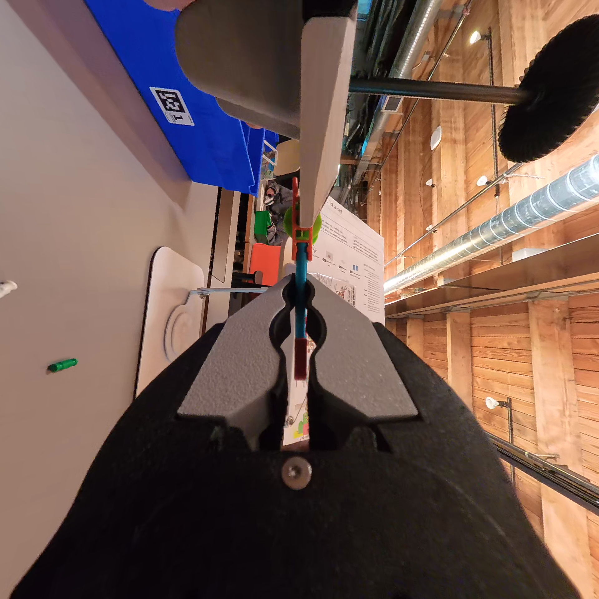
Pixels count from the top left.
**How far away from the viewer does the surface at (352, 229) sit in inches? Round it.**
It's roughly 19 inches from the lens.

**I'm wondering how far the surface at (18, 289) is from the surface at (557, 141). Answer in inches. Round it.**
Around 54 inches.

**Could you estimate how far the surface at (572, 188) is from the camera in inches? Round it.**
About 58 inches from the camera.

**Please give distance of the surface at (343, 554) from the surface at (572, 188). Answer in inches. Round it.**
Somewhere around 89 inches.

